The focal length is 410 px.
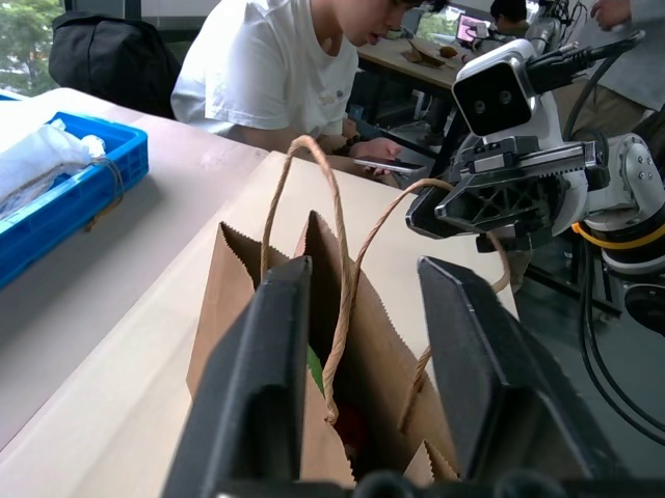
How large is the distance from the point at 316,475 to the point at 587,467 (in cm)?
11.2

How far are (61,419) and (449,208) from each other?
0.927 ft

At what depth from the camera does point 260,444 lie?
0.07 metres

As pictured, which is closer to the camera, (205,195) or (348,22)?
(205,195)

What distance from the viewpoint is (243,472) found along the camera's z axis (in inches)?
2.52

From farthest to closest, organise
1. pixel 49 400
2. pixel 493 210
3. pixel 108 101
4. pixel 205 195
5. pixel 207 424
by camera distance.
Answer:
1. pixel 108 101
2. pixel 205 195
3. pixel 49 400
4. pixel 493 210
5. pixel 207 424

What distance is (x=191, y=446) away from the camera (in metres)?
0.07

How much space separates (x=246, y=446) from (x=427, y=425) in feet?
0.49

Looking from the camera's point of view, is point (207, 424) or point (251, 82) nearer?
point (207, 424)

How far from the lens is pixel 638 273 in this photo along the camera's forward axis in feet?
1.05

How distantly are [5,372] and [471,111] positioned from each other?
360 mm

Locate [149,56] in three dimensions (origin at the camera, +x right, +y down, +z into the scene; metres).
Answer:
(-0.364, -0.384, 0.791)

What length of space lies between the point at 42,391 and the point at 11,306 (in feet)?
0.30

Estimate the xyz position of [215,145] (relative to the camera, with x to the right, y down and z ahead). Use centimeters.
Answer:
(-18.7, -16.7, 64.0)

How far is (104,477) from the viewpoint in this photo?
0.821 feet

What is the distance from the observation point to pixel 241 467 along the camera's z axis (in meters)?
0.06

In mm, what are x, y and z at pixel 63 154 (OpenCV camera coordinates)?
(-260, -94, 387)

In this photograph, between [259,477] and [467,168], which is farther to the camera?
[467,168]

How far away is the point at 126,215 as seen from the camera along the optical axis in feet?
1.47

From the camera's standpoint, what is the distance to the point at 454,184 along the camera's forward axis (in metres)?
0.23

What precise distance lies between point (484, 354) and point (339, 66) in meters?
0.98

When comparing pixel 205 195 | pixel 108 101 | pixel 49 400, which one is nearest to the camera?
pixel 49 400

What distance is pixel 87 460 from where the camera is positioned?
25.5cm
